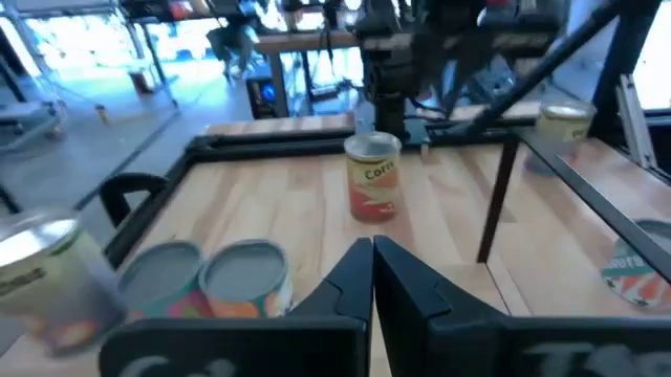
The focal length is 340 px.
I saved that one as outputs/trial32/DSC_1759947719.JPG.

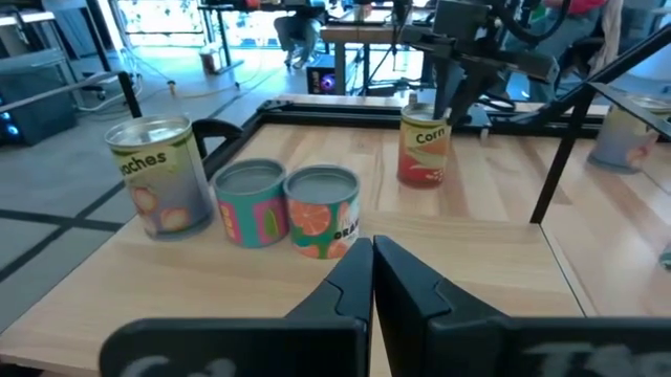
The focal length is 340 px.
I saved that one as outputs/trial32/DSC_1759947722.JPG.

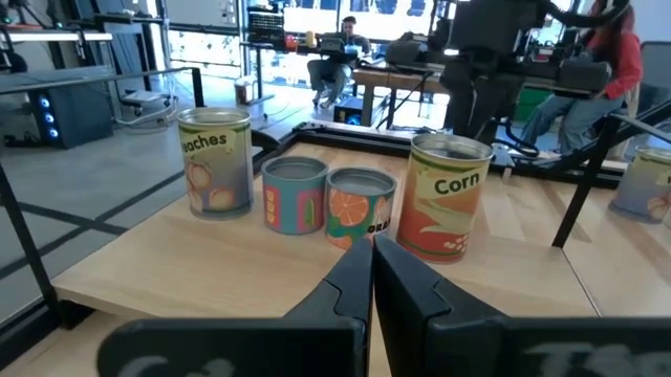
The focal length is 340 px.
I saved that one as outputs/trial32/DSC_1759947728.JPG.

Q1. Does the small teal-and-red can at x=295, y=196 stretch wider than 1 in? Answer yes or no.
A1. yes

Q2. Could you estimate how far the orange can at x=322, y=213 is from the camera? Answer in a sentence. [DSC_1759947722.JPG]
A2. The orange can at x=322, y=213 sits 10.4 in from the camera.

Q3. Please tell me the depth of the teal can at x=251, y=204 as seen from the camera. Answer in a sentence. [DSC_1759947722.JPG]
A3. The teal can at x=251, y=204 sits 10.9 in from the camera.

